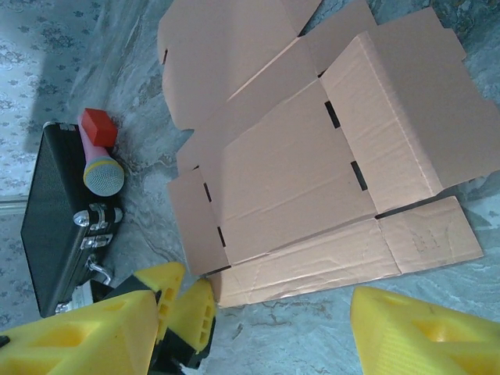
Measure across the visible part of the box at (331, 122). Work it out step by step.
Physical size ≈ 18.9 cm
Edges: (325, 20), (342, 284)
Size in pixels = √((342 - 325)² + (284 - 20)²) = 265 px
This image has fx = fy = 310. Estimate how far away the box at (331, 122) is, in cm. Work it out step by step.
Depth = focal length · physical size / size in pixels = 310 · 18.9 / 265 = 22.1 cm
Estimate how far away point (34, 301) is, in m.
0.762
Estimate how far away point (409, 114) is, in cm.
16.2
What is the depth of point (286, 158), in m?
0.243
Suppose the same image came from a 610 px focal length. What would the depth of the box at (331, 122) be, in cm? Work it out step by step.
Depth = focal length · physical size / size in pixels = 610 · 18.9 / 265 = 43.5 cm
